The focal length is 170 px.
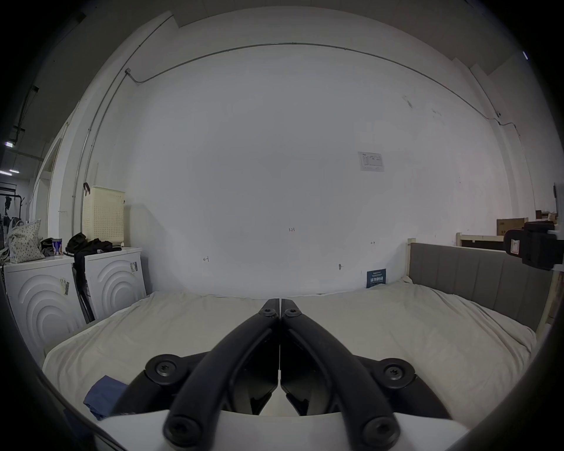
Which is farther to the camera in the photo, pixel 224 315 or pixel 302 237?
pixel 302 237

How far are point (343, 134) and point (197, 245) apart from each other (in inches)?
56.86

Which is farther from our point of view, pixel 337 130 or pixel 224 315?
pixel 337 130

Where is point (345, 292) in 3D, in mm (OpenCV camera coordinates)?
(466, 486, 1125)

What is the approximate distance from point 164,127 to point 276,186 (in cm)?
130.9

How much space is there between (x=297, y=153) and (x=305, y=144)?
3.91 inches

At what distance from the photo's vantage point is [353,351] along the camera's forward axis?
18.12 inches

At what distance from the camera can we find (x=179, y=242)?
1.164 meters

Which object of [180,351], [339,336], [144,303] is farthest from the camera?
[144,303]

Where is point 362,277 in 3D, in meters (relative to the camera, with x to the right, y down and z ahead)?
(0.607, 0.390, 1.137)

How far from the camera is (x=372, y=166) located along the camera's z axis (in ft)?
3.787

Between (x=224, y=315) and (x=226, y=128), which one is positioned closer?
(x=224, y=315)

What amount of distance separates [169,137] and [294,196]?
1296mm

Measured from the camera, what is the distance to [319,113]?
116.4 cm

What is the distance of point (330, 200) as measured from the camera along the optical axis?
115.4 centimetres

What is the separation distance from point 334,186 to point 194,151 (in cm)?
115.7

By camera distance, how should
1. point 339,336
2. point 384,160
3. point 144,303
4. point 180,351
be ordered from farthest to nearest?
1. point 384,160
2. point 144,303
3. point 339,336
4. point 180,351

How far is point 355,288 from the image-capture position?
113.5cm

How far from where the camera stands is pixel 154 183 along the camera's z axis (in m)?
1.179

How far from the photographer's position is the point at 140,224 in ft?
3.862

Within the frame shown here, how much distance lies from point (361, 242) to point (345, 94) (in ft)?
4.400

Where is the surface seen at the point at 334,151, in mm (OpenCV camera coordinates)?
(396, -575, 1159)

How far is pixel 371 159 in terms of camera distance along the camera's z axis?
1.155 metres
